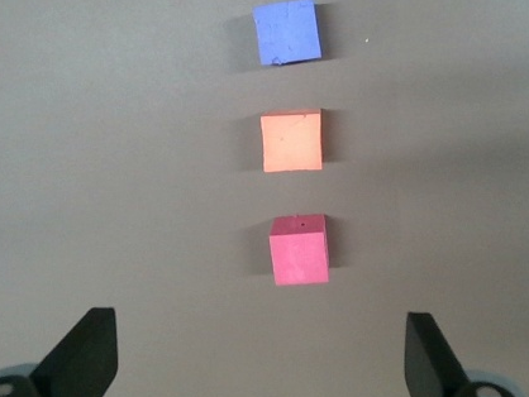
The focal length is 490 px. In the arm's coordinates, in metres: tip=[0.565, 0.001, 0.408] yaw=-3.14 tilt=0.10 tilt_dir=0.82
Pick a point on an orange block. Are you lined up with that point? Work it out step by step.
Orange block: pixel (292, 140)
Going straight down, the gripper lands at: (306, 158)
Error right in the picture ≈ -0.014 m
Error up in the picture ≈ 0.019 m
Picture right, in the arm's axes = (cos(yaw), sin(yaw)) = (cos(-3.14), sin(-3.14)) = (-1.000, -0.002)
Picture up, in the arm's axes = (-sin(yaw), cos(yaw)) = (0.002, -1.000)
Move = error right × picture right + error up × picture up = -0.014 × (-1.000, -0.002) + 0.019 × (0.002, -1.000) = (0.014, -0.019) m
New position = tip + move = (0.565, 0.001) + (0.014, -0.019) = (0.579, -0.018) m
Length of the move = √(0.014² + (-0.019)²) = 0.024 m
Lined up (within 0.02 m)? 0.024 ≥ 0.02, so no
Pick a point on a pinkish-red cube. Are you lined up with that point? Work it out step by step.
Pinkish-red cube: pixel (300, 249)
Going straight down, the gripper lands at: (306, 158)
Error right in the picture ≈ -0.008 m
Error up in the picture ≈ -0.101 m
Picture right, in the arm's axes = (cos(yaw), sin(yaw)) = (cos(-3.14), sin(-3.14)) = (-1.000, -0.002)
Picture up, in the arm's axes = (-sin(yaw), cos(yaw)) = (0.002, -1.000)
Move = error right × picture right + error up × picture up = -0.008 × (-1.000, -0.002) + (-0.101) × (0.002, -1.000) = (0.008, 0.101) m
New position = tip + move = (0.565, 0.001) + (0.008, 0.101) = (0.573, 0.102) m
Length of the move = √(0.008² + 0.101²) = 0.101 m
Lined up (within 0.02 m)? 0.101 ≥ 0.02, so no
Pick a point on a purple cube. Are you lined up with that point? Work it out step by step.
Purple cube: pixel (289, 32)
Going straight down, the gripper lands at: (306, 158)
Error right in the picture ≈ -0.016 m
Error up in the picture ≈ 0.130 m
Picture right, in the arm's axes = (cos(yaw), sin(yaw)) = (cos(-3.14), sin(-3.14)) = (-1.000, -0.002)
Picture up, in the arm's axes = (-sin(yaw), cos(yaw)) = (0.002, -1.000)
Move = error right × picture right + error up × picture up = -0.016 × (-1.000, -0.002) + 0.130 × (0.002, -1.000) = (0.016, -0.130) m
New position = tip + move = (0.565, 0.001) + (0.016, -0.130) = (0.581, -0.129) m
Length of the move = √(0.016² + (-0.130)²) = 0.131 m
Lined up (within 0.02 m)? 0.131 ≥ 0.02, so no
